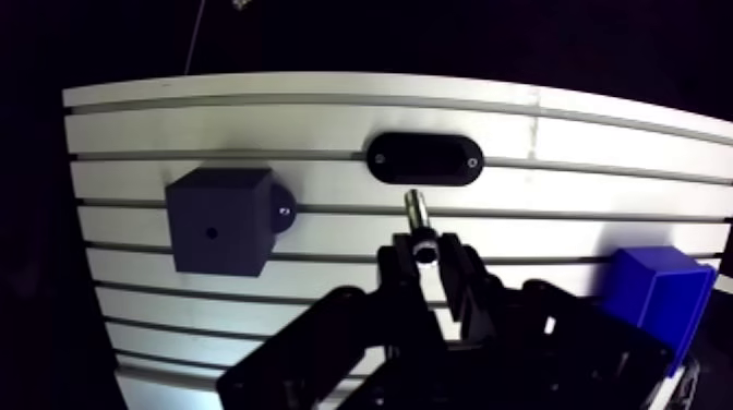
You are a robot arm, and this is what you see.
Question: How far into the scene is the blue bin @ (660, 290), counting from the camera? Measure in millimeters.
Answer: About 398 millimeters from the camera.

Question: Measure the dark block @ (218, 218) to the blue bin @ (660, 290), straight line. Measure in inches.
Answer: approx 19.4 inches

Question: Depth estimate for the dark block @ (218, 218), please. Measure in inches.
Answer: It's roughly 12.4 inches from the lens.

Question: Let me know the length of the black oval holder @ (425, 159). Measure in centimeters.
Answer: Approximately 10.4 centimeters.

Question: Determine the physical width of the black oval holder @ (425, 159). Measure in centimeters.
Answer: Around 4.4 centimeters across.

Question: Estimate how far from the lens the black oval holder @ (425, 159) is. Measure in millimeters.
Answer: Around 352 millimeters.

